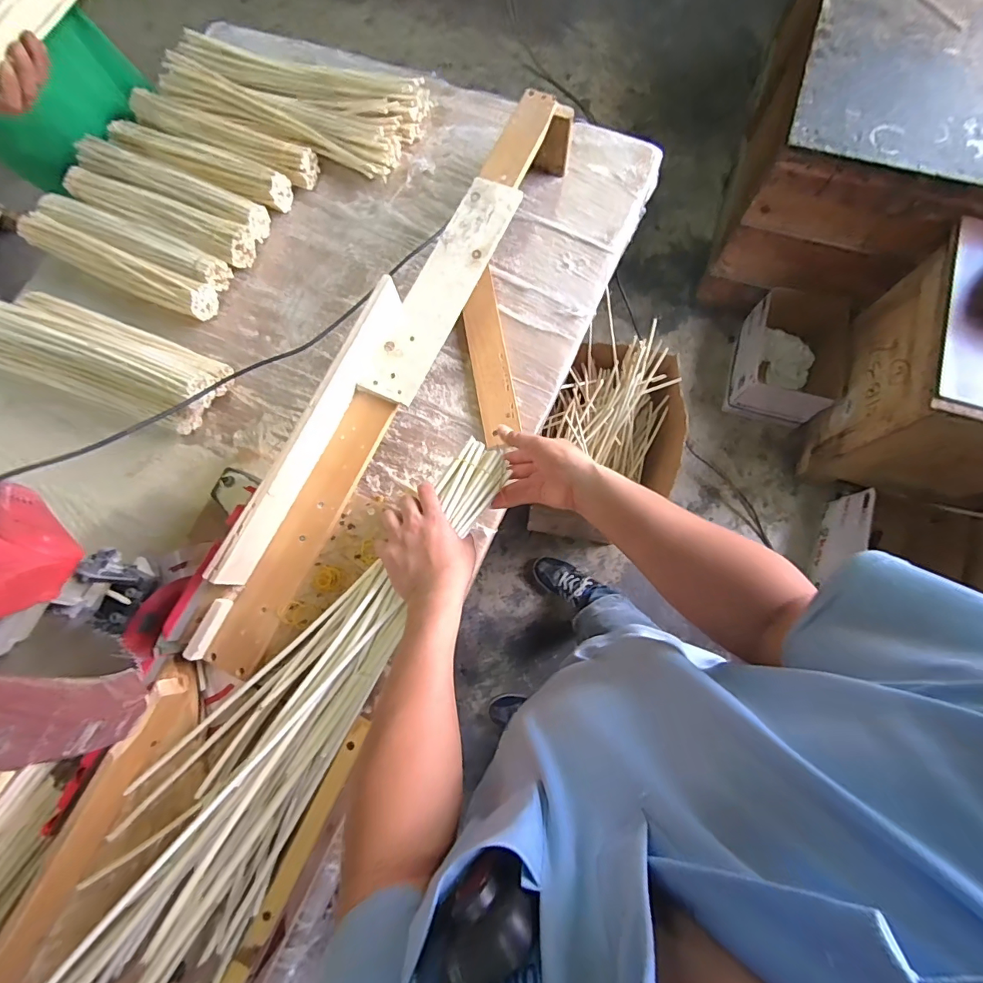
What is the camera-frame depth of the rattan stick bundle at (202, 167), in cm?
84.2
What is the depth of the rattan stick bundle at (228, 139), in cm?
85.1
